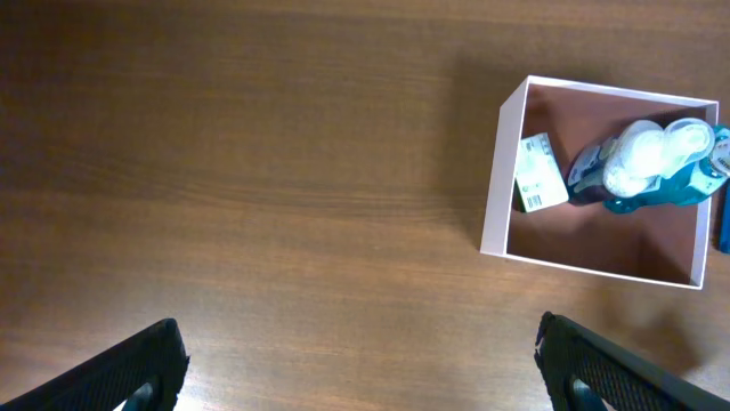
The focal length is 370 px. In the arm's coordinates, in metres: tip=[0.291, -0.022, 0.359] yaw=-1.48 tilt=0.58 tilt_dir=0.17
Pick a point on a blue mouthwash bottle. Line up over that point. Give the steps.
Blue mouthwash bottle: at (690, 186)
Going straight down, the gripper lands at: (380, 271)
Error right in the picture ≈ 0.276 m
Error up in the picture ≈ 0.082 m
Picture right, in the arm's axes = (cos(yaw), sin(yaw)) = (cos(-1.48), sin(-1.48)) = (0.091, -0.996)
Picture up, in the arm's axes = (-sin(yaw), cos(yaw)) = (0.996, 0.091)
Move = error right · picture right + error up · picture up = 0.276 · (0.091, -0.996) + 0.082 · (0.996, 0.091) = (0.107, -0.267) m
New position = tip + move = (0.291, -0.022) + (0.107, -0.267) = (0.398, -0.289) m
Length of the move = √(0.107² + (-0.267)²) = 0.288 m
Already lined up (within 0.02 m)? 0.288 ≥ 0.02, so no
